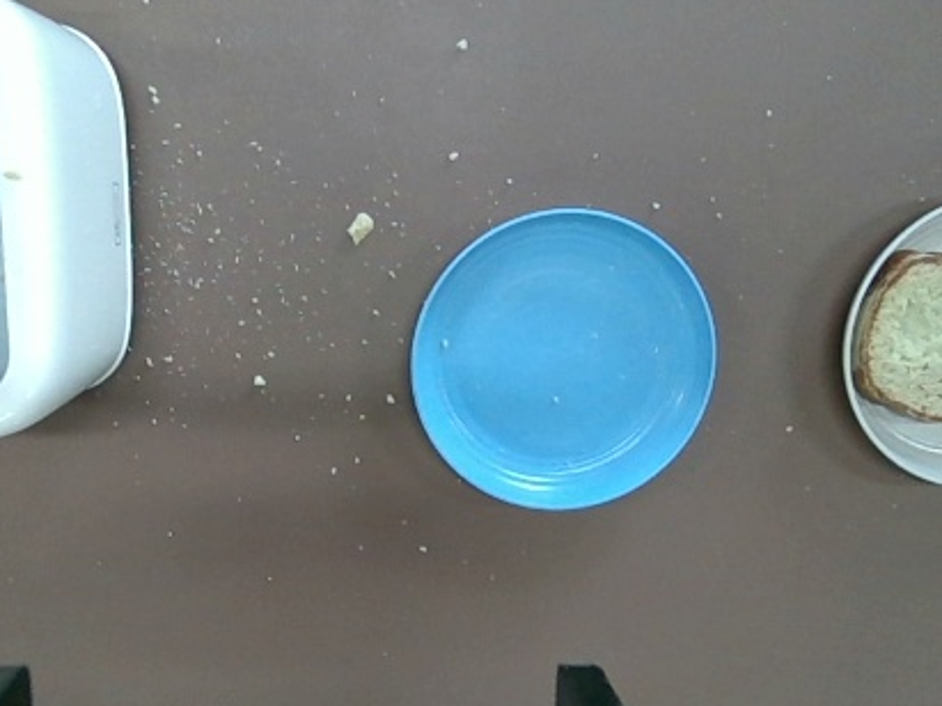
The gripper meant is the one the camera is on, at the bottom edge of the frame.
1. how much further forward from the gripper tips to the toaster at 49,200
27.3 cm.
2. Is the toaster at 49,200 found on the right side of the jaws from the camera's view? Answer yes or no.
No.
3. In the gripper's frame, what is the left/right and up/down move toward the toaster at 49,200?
13.7 cm left, 11.0 cm up.
